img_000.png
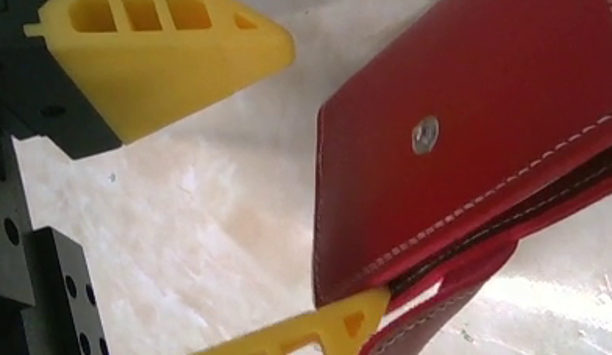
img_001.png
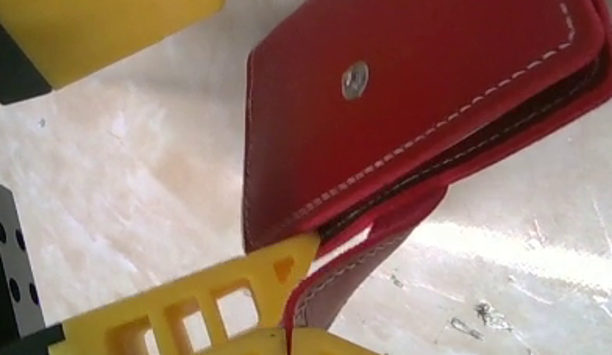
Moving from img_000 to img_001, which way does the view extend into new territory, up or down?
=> down
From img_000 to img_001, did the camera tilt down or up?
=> down
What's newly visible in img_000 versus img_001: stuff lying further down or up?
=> up
